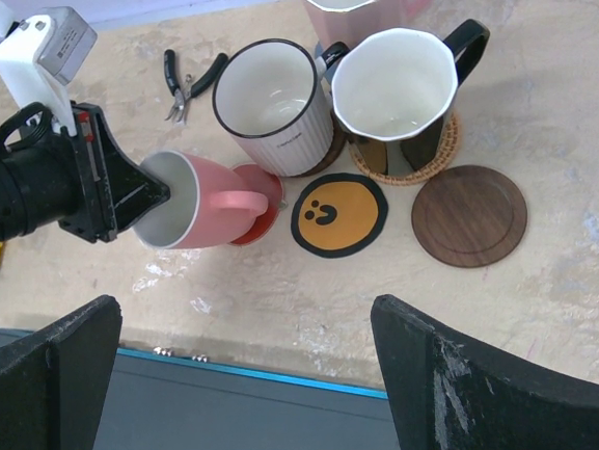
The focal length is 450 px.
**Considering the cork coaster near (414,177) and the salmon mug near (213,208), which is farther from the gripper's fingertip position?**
the cork coaster

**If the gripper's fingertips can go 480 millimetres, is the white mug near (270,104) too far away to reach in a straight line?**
nope

